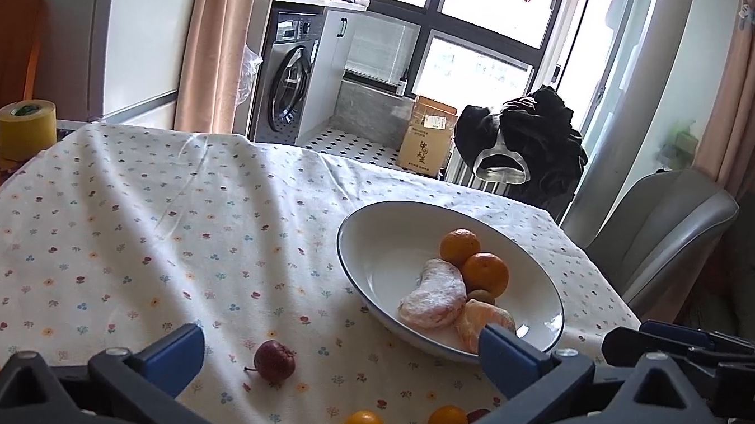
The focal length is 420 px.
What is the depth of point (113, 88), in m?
0.87
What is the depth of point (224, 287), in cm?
30.8
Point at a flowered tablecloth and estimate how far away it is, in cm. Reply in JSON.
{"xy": [123, 235], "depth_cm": 30.8}
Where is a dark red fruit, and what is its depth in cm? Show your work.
Location: (275, 359)
Edges: (258, 348), (291, 376)
Size in pixels = √((291 − 258)² + (376 − 348)²) = 43 px
True size ≈ 2.6 cm
Depth = focal length × true size / size in pixels = 420 × 2.6 / 43 = 25.4 cm
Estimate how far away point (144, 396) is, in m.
0.07
